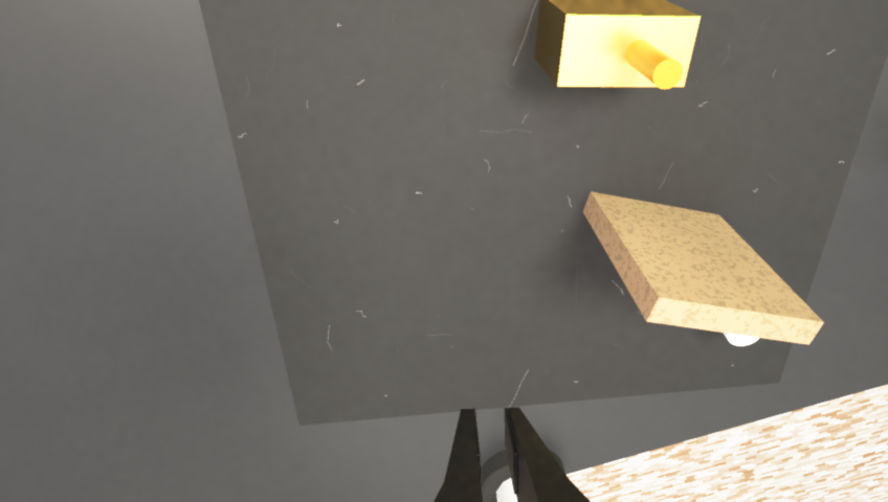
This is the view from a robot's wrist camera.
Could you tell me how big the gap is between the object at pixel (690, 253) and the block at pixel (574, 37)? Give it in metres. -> 0.10 metres
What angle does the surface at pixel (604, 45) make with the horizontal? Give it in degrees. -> 0 degrees
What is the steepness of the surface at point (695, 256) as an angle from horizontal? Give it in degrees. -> 90 degrees
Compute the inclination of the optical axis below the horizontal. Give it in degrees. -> 58 degrees
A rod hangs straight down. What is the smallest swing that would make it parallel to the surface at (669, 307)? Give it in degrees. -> 90 degrees
